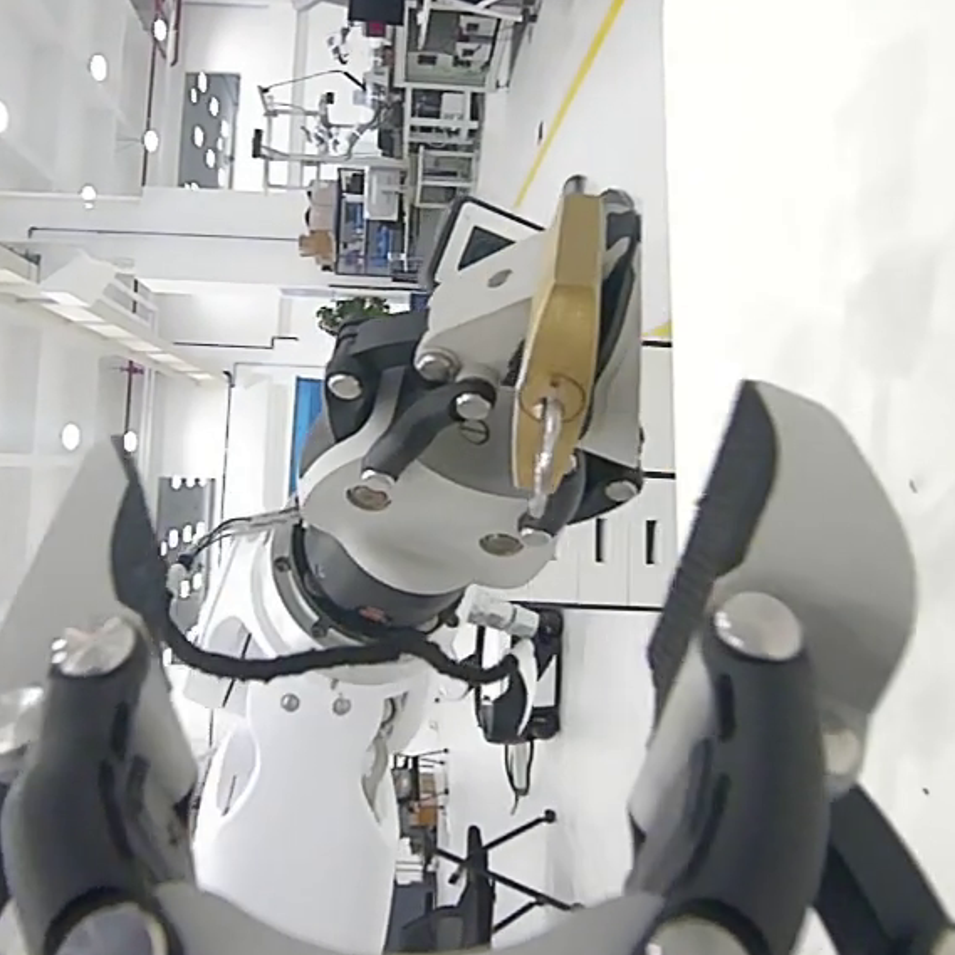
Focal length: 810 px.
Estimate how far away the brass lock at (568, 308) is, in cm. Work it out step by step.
Physical size ≈ 5.5 cm
Opposite edges: (539, 495), (587, 193)
Size in the image = sqrt((587 - 539)^2 + (495 - 193)^2) = 306 px
Depth = focal length * physical size / size in the image = 810 * 5.5 / 306 = 14.6 cm
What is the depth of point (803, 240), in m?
0.336
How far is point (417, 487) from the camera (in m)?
0.194
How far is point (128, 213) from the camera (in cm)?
483.8
